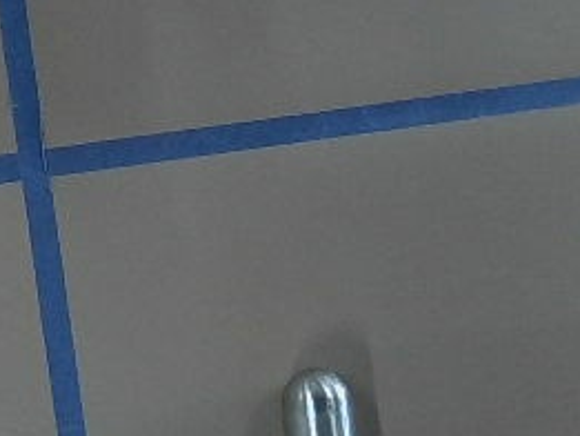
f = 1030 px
> Along the viewing direction, how far away is point (543, 354)?
about 15.1 inches
> Give the depth of point (156, 337) relative to the camera.
about 14.1 inches
> Please verify whether the lens is less than 30 inches from point (467, 303). Yes or no?
yes
